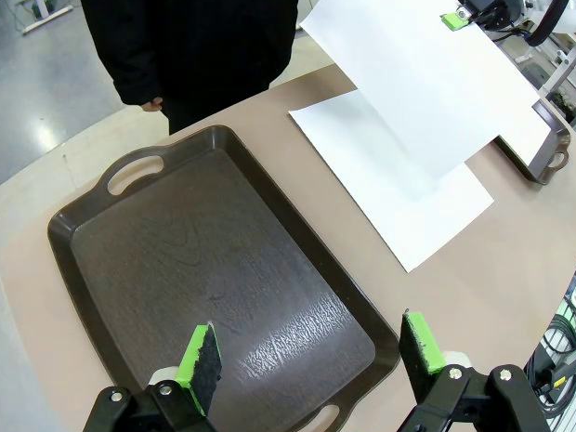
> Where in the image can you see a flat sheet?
412,194
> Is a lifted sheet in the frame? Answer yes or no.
yes
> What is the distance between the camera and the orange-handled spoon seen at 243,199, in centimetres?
no orange-handled spoon in this image
